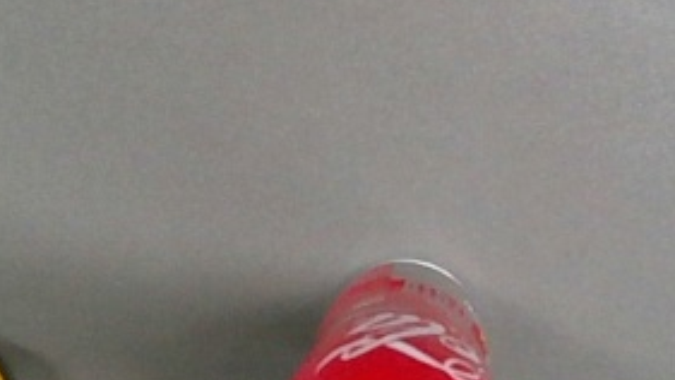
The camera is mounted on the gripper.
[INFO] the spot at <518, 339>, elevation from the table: 0.00 m
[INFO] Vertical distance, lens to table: 0.30 m
